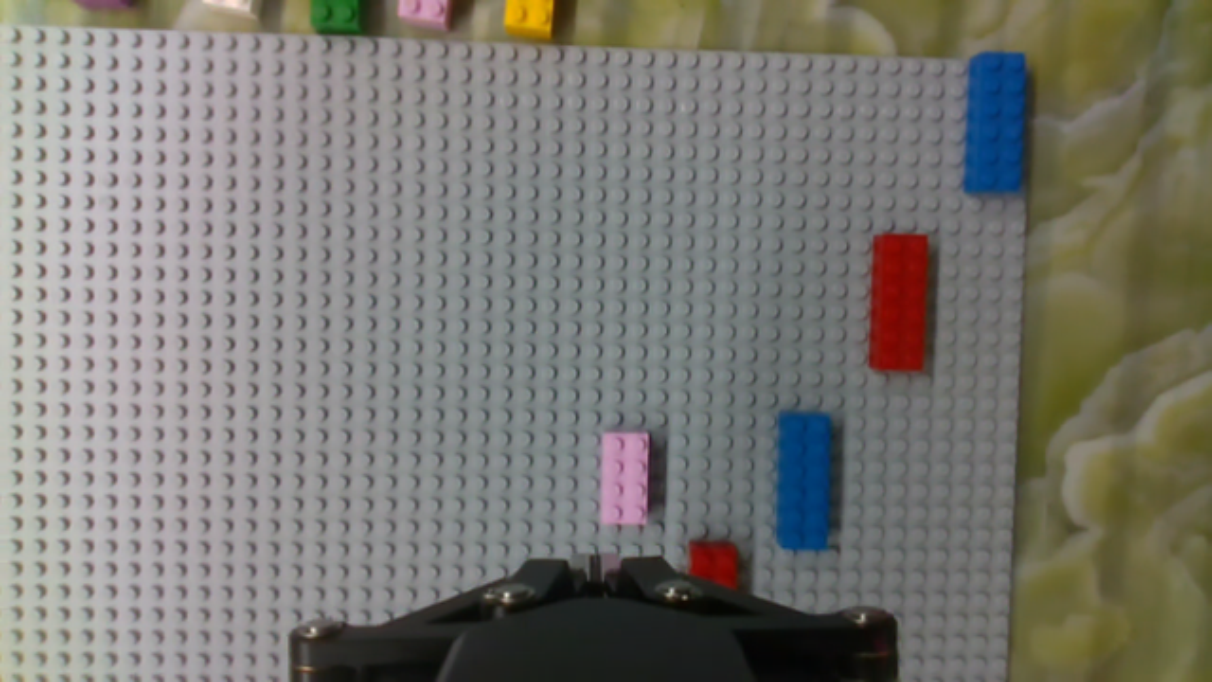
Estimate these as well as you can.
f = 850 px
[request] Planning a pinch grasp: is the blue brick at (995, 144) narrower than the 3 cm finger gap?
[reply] yes
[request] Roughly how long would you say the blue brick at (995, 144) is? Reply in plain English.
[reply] That's around 4.7 cm.
